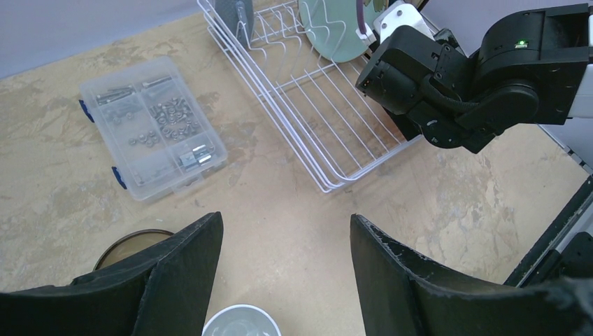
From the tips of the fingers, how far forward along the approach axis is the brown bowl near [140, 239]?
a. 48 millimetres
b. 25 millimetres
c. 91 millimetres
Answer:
c. 91 millimetres
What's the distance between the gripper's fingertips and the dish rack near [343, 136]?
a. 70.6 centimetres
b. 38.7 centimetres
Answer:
b. 38.7 centimetres
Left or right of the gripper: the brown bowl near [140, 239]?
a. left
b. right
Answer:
a. left
